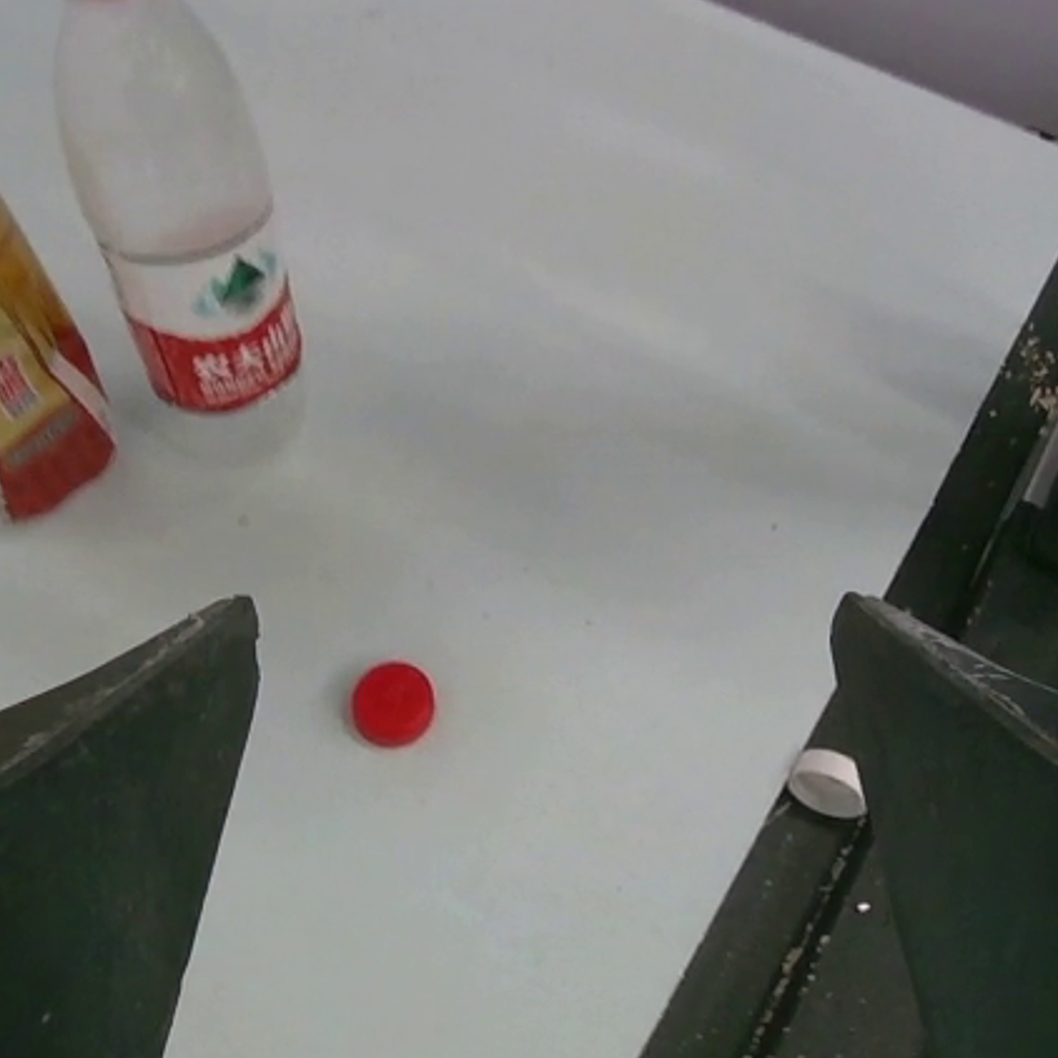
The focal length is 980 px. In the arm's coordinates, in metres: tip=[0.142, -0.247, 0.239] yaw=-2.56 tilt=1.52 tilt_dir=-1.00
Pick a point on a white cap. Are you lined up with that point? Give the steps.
White cap: pixel (826, 780)
Spot straight below the gripper: (504, 950)
Gap right in the picture ≈ 0.119 m
Gap up in the picture ≈ 0.058 m
Picture right, in the arm's axes = (cos(yaw), sin(yaw)) = (cos(-2.56), sin(-2.56)) = (-0.836, -0.549)
Picture up, in the arm's axes = (-sin(yaw), cos(yaw)) = (0.549, -0.836)
Move = gap right × picture right + gap up × picture up = 0.119 × (-0.836, -0.549) + 0.058 × (0.549, -0.836) = (-0.068, -0.114) m
New position = tip + move = (0.142, -0.247) + (-0.068, -0.114) = (0.074, -0.361) m
Length of the move = √((-0.068)² + (-0.114)²) = 0.133 m
Lined up (within 0.02 m)? 0.133 ≥ 0.02, so no
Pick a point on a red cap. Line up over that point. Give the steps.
Red cap: pixel (394, 705)
Spot straight below the gripper: (504, 950)
Gap right in the picture ≈ -0.044 m
Gap up in the picture ≈ 0.084 m
Picture right, in the arm's axes = (cos(yaw), sin(yaw)) = (cos(-2.56), sin(-2.56)) = (-0.836, -0.549)
Picture up, in the arm's axes = (-sin(yaw), cos(yaw)) = (0.549, -0.836)
Move = gap right × picture right + gap up × picture up = -0.044 × (-0.836, -0.549) + 0.084 × (0.549, -0.836) = (0.083, -0.046) m
New position = tip + move = (0.142, -0.247) + (0.083, -0.046) = (0.225, -0.293) m
Length of the move = √(0.083² + (-0.046)²) = 0.095 m
Lined up already (within 0.02 m)? 0.095 ≥ 0.02, so no
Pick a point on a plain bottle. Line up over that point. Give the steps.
Plain bottle: pixel (156, 124)
Spot straight below the gripper: (504, 950)
Gap right in the picture ≈ -0.118 m
Gap up in the picture ≈ 0.197 m
Picture right, in the arm's axes = (cos(yaw), sin(yaw)) = (cos(-2.56), sin(-2.56)) = (-0.836, -0.549)
Picture up, in the arm's axes = (-sin(yaw), cos(yaw)) = (0.549, -0.836)
Move = gap right × picture right + gap up × picture up = -0.118 × (-0.836, -0.549) + 0.197 × (0.549, -0.836) = (0.207, -0.100) m
New position = tip + move = (0.142, -0.247) + (0.207, -0.100) = (0.349, -0.347) m
Length of the move = √(0.207² + (-0.100)²) = 0.230 m
Lined up already (within 0.02 m)? 0.230 ≥ 0.02, so no
